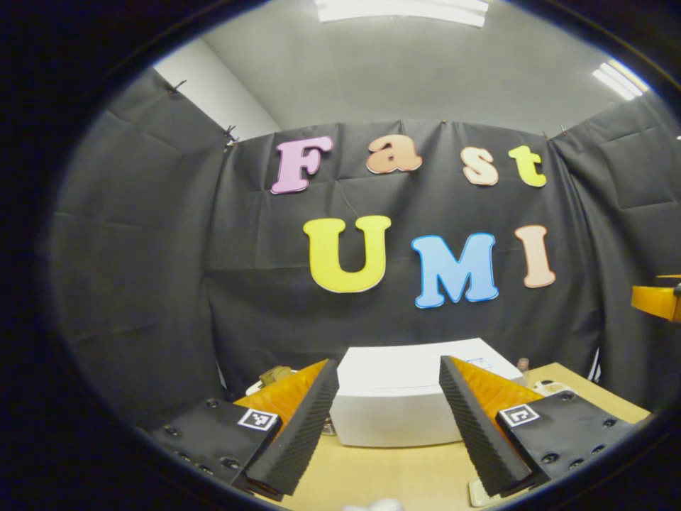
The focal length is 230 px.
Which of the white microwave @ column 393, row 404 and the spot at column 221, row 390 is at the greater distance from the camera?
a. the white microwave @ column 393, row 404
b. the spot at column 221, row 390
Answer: b
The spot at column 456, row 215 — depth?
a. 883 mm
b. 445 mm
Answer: a
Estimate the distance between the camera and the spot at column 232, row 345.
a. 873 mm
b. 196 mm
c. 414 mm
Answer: a
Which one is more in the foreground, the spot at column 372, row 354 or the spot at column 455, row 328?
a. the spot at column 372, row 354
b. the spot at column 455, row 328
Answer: a
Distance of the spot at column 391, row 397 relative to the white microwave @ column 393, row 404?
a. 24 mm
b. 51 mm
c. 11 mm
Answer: a
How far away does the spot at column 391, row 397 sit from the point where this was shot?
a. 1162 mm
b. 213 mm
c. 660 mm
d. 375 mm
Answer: d
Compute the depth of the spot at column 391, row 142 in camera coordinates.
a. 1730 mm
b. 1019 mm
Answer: b
